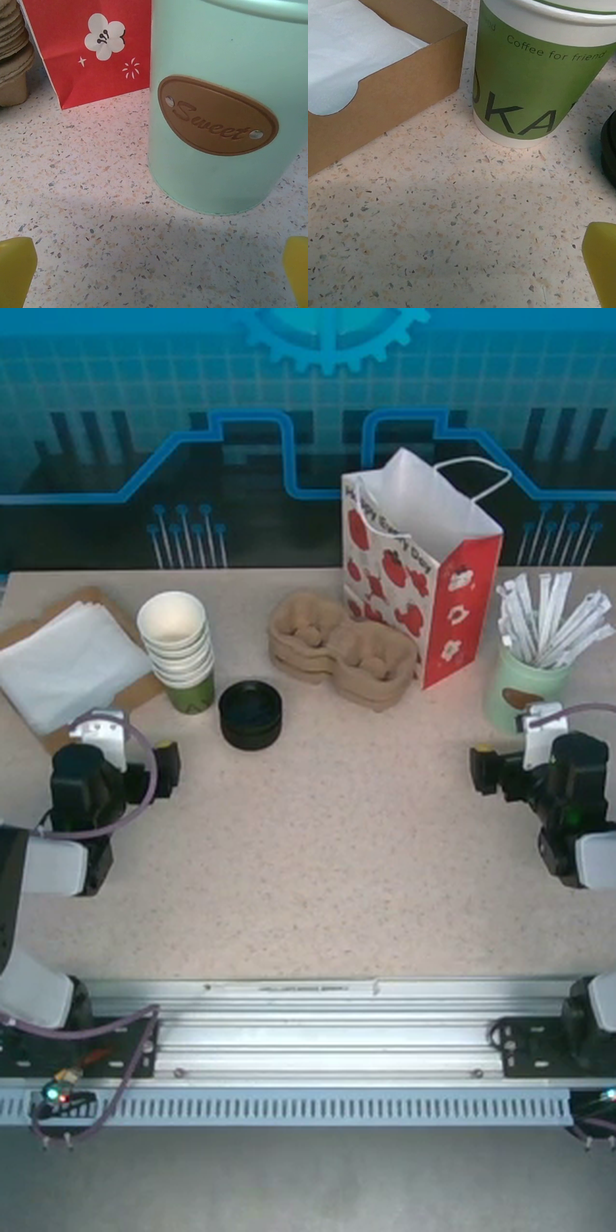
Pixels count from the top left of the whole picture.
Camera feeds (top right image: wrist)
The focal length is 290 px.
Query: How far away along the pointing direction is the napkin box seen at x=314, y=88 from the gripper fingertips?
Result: 13.0 cm
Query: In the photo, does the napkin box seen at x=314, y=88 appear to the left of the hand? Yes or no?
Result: yes
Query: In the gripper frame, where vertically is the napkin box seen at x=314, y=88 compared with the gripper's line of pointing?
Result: up by 0.7 cm
